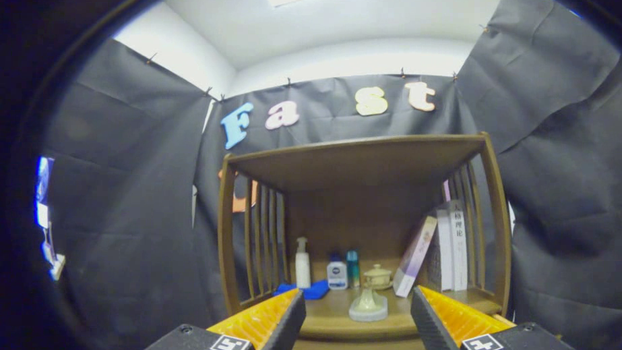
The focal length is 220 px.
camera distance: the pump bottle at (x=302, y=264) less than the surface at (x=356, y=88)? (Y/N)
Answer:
Y
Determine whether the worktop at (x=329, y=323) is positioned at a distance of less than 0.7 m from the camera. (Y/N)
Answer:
Y
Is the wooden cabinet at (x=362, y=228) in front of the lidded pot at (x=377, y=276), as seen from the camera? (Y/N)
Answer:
N
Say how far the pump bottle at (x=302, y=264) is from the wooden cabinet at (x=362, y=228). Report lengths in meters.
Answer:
roughly 0.225 m
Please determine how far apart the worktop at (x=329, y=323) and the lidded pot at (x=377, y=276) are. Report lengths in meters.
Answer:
roughly 0.248 m
